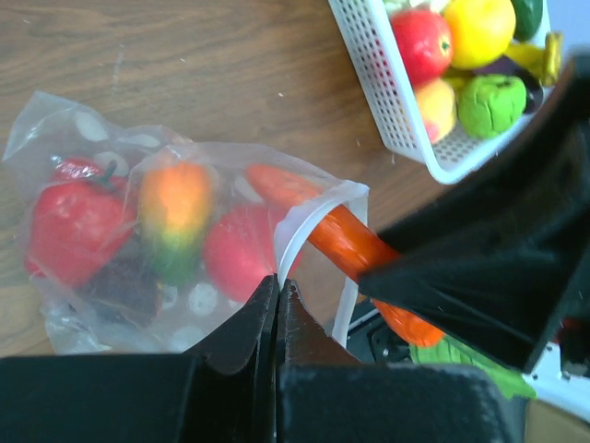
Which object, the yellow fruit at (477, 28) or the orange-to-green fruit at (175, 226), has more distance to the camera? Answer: the yellow fruit
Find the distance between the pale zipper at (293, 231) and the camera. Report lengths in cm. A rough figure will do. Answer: 14 cm
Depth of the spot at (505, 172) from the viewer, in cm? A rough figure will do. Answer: 14 cm
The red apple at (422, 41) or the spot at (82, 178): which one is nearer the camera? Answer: the spot at (82, 178)
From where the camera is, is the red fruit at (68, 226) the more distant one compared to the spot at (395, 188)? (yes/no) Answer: no
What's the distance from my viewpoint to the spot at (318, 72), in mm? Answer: 410 mm
